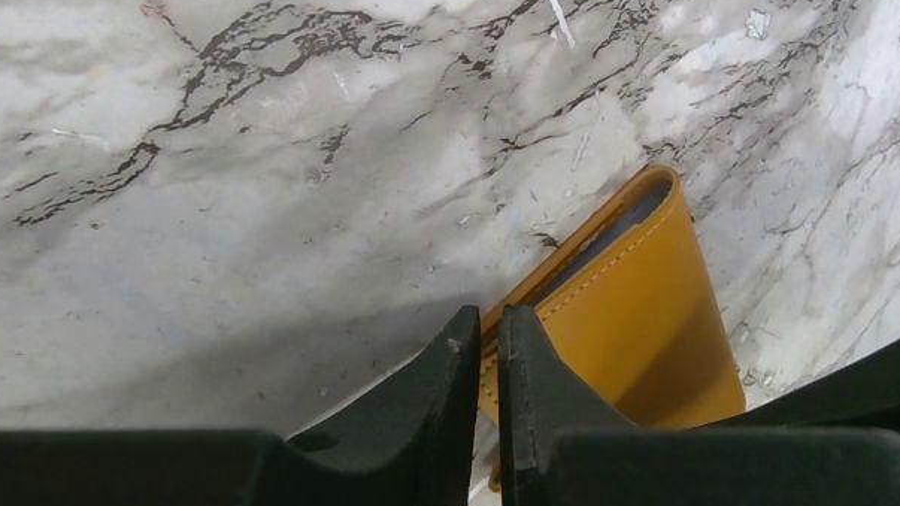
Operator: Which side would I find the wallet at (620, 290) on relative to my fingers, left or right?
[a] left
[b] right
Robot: [b]
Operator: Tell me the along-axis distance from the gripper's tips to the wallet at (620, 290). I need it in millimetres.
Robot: 15 mm
